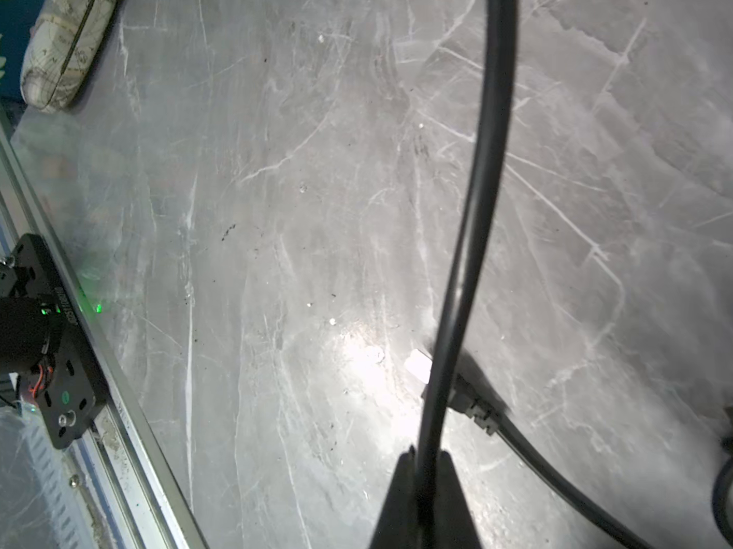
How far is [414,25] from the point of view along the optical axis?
8.90 inches

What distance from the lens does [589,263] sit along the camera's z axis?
16.5cm

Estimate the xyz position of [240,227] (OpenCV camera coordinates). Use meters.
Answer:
(-0.095, -0.034, 0.286)

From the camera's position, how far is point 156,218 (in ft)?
1.103

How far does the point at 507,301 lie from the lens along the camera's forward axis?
184 mm

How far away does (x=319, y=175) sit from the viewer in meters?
0.254

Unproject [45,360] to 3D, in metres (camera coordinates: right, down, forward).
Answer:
(-0.289, 0.073, 0.365)

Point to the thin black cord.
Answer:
(484, 187)

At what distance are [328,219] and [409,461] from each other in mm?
183

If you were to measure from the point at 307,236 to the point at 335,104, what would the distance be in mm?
90

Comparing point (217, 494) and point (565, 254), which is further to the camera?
point (217, 494)

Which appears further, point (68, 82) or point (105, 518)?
point (68, 82)

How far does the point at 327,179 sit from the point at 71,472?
1.139ft

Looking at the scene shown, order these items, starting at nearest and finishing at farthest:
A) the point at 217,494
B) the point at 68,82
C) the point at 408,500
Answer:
1. the point at 408,500
2. the point at 217,494
3. the point at 68,82

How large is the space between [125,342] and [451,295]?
0.362m

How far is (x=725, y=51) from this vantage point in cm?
14.3

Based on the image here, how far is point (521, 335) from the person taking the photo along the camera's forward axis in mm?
179

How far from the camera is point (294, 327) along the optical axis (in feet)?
0.831
